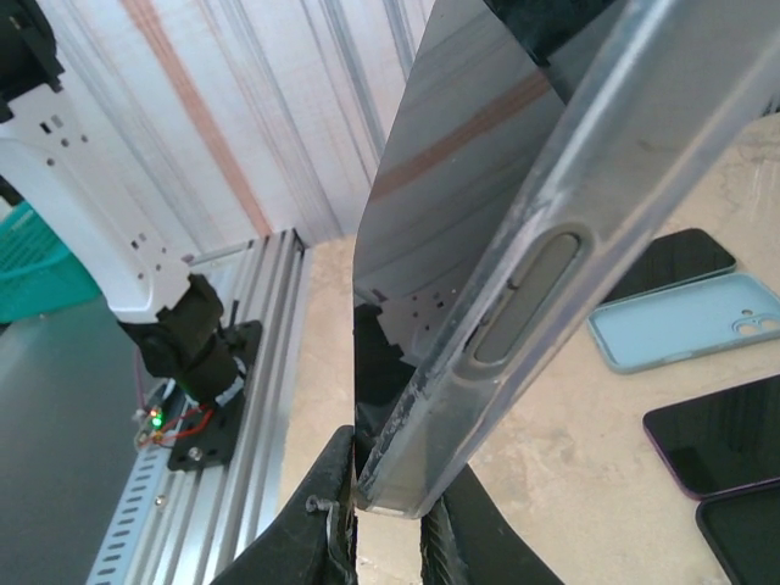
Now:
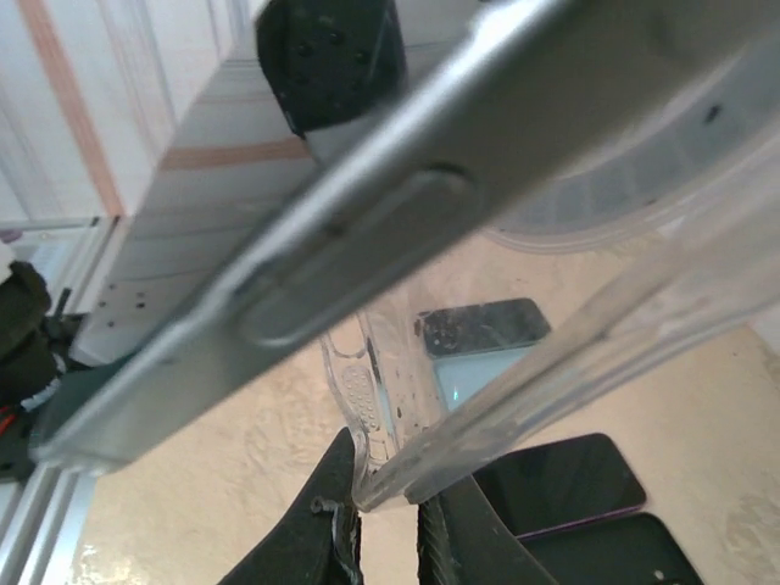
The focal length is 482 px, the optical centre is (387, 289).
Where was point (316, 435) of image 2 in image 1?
hidden
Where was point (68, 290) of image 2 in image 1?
[237, 302]
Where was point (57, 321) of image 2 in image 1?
[233, 330]
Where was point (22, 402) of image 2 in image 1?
[216, 399]
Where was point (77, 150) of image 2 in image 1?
[226, 183]
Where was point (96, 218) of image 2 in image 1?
[251, 241]
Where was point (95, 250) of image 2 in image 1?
[254, 267]
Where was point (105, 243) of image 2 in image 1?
[261, 260]
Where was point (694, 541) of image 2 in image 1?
out of view
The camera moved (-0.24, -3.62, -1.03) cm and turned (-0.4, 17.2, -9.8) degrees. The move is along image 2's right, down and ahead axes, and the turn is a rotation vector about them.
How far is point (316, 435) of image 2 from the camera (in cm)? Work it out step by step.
Same point in image 1: hidden, so can't triangulate
Estimated depth ≈ 44.7 cm
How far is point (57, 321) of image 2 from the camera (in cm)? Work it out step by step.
Same point in image 1: (233, 330)
Lens distortion: small
Without the rotation = (233, 330) rotated by (0.4, -17.2, 9.8) degrees = (46, 288)
Parallax in y = 288 - 321 = -33 px
Pixels from centre = 288 - 289 = -1 px
Depth = (focal length × move down - pixels from centre × move ahead) / parallax = (482 × (-3.62) - (-1) × (-1.03)) / (-33) = (-1744.84 - 1.03) / (-33) = -1745.87 / (-33) = 52.9 cm
